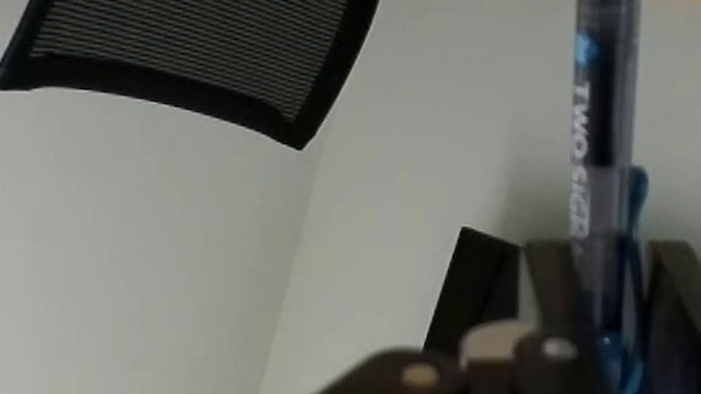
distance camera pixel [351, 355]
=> Maybe 1909 mm.
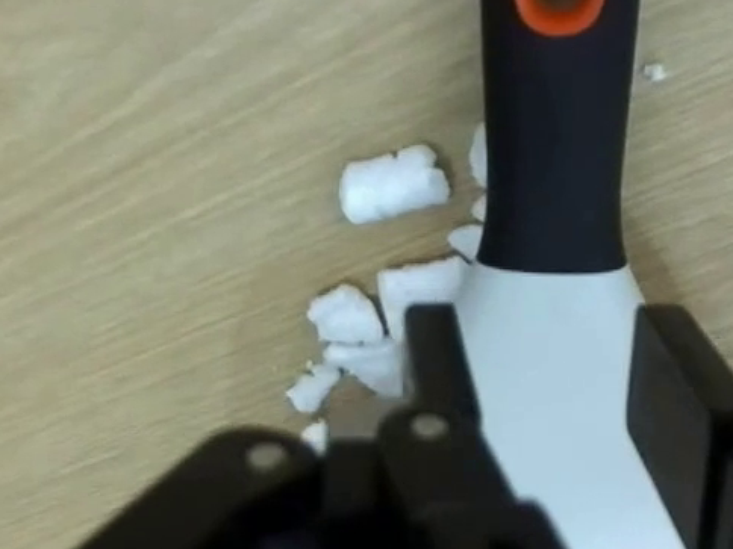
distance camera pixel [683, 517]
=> Maybe 145 mm.
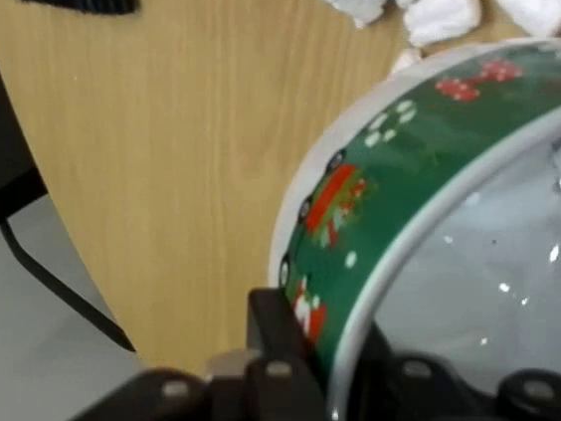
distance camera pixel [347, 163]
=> Maybe 154 mm.
